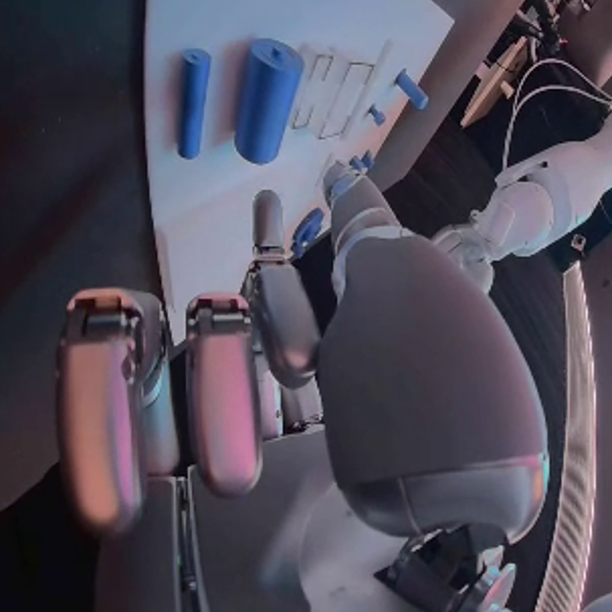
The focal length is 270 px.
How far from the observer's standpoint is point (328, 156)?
1.016ft

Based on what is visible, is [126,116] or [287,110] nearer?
[126,116]

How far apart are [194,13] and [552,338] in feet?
8.309

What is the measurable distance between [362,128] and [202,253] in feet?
0.748

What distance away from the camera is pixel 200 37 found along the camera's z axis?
107 millimetres

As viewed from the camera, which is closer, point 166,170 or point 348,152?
point 166,170

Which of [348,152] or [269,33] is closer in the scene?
[269,33]

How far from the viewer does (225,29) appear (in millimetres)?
112

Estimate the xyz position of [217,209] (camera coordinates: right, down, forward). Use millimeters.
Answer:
(-81, -68, 230)

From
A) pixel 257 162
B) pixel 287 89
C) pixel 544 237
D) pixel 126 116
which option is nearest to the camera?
pixel 126 116

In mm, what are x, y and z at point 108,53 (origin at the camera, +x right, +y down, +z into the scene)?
(-91, -86, 81)

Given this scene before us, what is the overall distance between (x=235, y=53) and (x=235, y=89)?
0.073ft

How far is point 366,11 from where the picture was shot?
0.161 m

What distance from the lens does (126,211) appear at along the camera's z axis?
0.155 metres

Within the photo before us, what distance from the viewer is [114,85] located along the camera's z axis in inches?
3.72

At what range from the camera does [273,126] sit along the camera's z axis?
15.2 cm

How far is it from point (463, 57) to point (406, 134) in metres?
0.182

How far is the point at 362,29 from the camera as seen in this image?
6.89 inches

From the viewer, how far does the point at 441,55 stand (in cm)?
31.6

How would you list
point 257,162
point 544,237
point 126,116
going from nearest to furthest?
point 126,116
point 257,162
point 544,237

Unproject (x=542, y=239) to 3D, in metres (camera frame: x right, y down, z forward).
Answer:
(0.315, -0.064, 0.271)

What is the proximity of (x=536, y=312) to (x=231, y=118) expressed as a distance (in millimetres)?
2277

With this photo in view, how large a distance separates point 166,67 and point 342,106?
15.8 centimetres
